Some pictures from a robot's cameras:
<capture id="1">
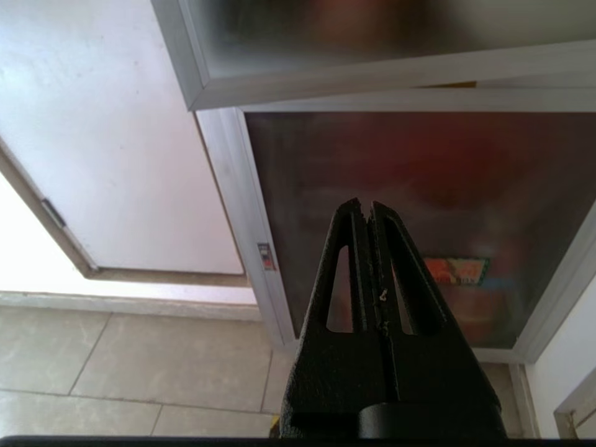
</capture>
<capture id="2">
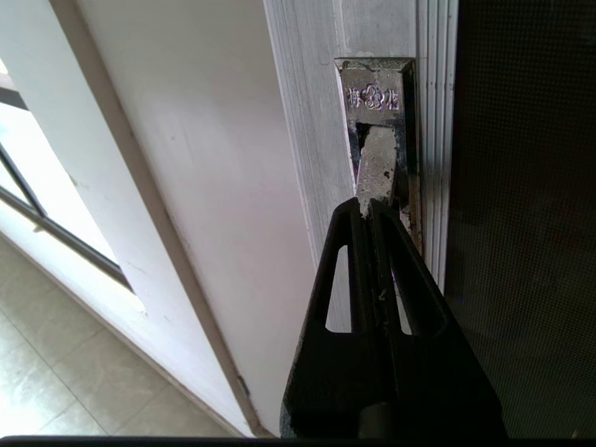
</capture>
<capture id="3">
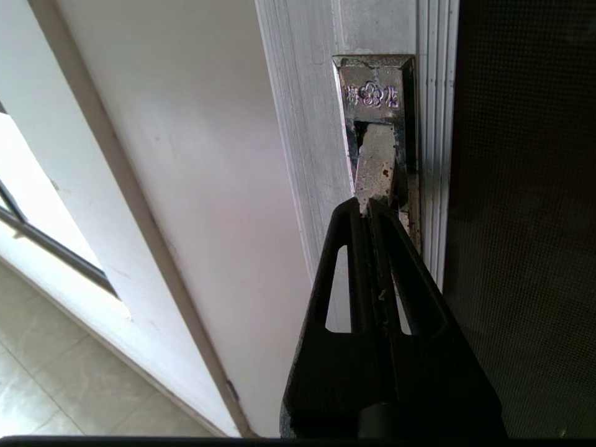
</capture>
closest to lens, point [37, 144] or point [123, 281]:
Point [37, 144].
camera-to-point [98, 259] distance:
116.6 centimetres.
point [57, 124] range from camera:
80.1 centimetres.
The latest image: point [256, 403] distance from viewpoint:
109.0 centimetres.
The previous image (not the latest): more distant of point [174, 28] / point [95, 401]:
Point [95, 401].
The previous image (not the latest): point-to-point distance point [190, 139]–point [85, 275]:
138.7 centimetres.
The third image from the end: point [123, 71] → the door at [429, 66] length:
62.4 centimetres.
